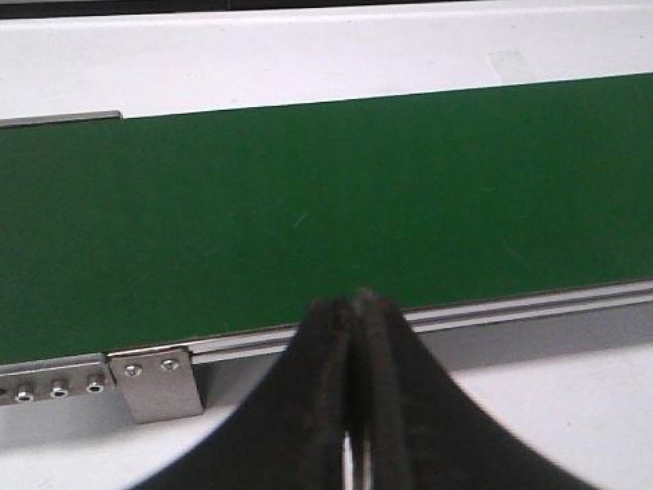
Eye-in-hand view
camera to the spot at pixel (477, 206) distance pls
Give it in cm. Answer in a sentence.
The spot at pixel (477, 206) sits 34.6 centimeters from the camera.
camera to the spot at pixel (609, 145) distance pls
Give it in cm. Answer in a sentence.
The spot at pixel (609, 145) sits 37.7 centimeters from the camera.
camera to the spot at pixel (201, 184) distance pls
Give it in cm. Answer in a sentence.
The spot at pixel (201, 184) sits 35.2 centimeters from the camera.
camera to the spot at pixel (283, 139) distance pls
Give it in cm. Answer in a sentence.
The spot at pixel (283, 139) sits 37.3 centimeters from the camera.
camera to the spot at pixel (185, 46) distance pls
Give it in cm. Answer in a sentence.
The spot at pixel (185, 46) sits 53.1 centimeters from the camera.
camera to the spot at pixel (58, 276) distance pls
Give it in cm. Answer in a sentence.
The spot at pixel (58, 276) sits 31.5 centimeters from the camera.
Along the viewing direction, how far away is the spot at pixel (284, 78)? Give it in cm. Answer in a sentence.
From the look of it, the spot at pixel (284, 78) is 51.2 centimeters from the camera.
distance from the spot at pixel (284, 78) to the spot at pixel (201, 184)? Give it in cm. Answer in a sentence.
The distance of the spot at pixel (284, 78) from the spot at pixel (201, 184) is about 19.1 centimeters.
